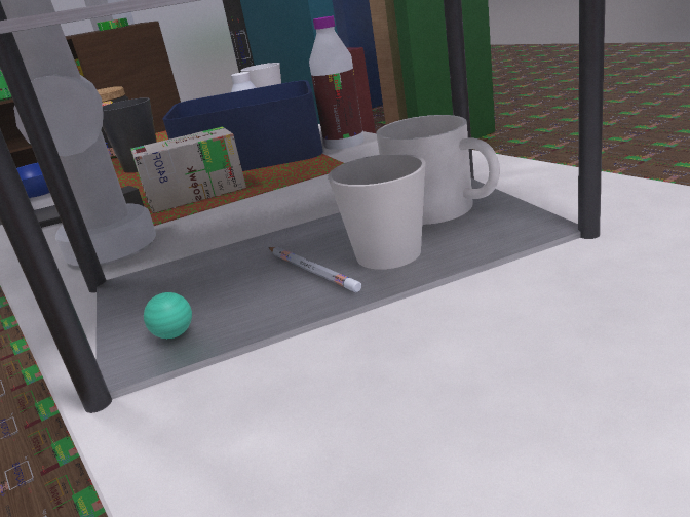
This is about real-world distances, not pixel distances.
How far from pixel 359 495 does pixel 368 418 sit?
0.06 m

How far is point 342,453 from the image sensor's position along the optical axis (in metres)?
0.32

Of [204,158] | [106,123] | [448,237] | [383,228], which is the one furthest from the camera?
[106,123]

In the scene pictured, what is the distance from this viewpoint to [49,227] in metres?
0.78

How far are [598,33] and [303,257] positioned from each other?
0.29 m

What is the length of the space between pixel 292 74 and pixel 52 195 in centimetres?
192.6

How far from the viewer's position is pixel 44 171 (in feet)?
1.70

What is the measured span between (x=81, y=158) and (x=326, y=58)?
38.8 cm

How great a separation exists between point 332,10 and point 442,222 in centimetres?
178.3

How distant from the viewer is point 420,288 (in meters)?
0.47

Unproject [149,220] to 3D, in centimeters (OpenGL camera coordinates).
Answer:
(-21.2, 4.2, -65.4)

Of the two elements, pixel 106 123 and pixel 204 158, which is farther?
pixel 106 123

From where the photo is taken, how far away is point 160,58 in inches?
86.50

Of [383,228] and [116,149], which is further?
[116,149]

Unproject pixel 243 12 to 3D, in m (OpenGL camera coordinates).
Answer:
(-0.415, 1.012, -2.464)

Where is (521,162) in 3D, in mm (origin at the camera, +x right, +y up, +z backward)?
(211, 115, -709)

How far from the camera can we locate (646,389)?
0.33 metres

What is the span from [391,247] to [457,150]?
0.13 meters

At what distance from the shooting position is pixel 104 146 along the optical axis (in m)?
0.62

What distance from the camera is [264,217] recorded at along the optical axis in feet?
2.23

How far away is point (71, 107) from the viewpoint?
0.57 metres

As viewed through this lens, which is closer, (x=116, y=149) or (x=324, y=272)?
(x=324, y=272)

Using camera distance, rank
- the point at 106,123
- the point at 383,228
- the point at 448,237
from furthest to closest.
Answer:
1. the point at 106,123
2. the point at 448,237
3. the point at 383,228
